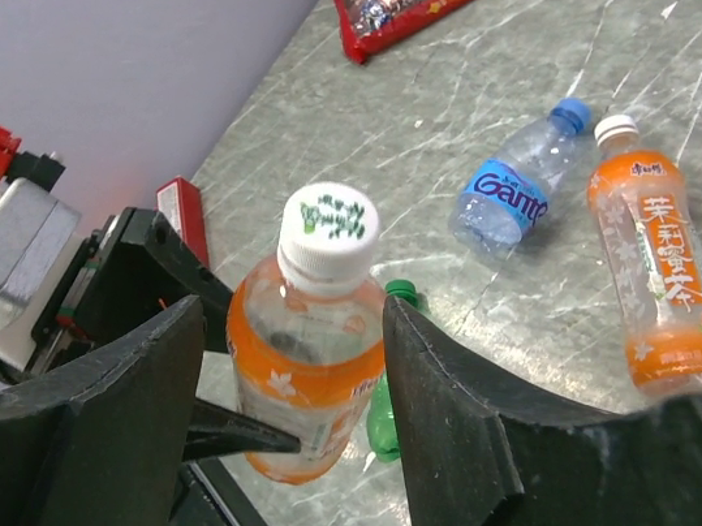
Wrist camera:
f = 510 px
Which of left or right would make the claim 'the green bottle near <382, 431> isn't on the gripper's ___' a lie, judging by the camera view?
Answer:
Right.
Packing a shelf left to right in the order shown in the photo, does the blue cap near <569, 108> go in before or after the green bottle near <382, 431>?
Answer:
After.
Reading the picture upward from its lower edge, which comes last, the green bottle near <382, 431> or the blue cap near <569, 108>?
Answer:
The blue cap.
